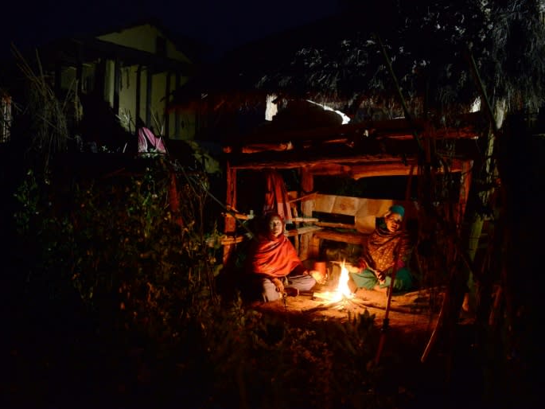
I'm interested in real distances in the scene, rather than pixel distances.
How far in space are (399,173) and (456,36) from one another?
3637 millimetres

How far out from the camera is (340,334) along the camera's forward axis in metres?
5.72

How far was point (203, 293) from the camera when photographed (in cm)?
491

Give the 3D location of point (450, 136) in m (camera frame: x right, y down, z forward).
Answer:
(2.17, -0.83, 4.96)

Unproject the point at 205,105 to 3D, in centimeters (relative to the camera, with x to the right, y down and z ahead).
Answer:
(-122, -180, 747)

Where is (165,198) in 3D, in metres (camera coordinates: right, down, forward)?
(-1.39, -0.08, 5.35)

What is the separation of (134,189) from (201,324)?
1.90 m

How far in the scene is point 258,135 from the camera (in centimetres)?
762

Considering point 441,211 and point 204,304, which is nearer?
point 441,211

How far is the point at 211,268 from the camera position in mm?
5104

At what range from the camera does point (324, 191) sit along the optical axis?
12.8 m

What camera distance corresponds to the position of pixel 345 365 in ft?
13.4

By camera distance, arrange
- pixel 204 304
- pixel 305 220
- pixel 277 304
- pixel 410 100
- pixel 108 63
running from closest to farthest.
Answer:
pixel 204 304
pixel 410 100
pixel 277 304
pixel 305 220
pixel 108 63

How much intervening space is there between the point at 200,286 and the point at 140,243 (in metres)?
0.90

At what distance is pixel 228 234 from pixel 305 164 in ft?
7.76

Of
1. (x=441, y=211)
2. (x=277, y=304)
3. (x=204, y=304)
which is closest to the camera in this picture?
(x=441, y=211)

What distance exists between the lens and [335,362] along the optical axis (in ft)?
15.4

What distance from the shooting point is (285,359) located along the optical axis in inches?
191

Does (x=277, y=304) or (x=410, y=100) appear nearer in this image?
(x=410, y=100)

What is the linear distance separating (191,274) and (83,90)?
14974 millimetres

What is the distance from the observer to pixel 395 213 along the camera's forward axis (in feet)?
27.4

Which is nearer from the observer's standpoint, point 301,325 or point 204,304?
point 204,304

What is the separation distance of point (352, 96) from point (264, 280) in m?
3.97
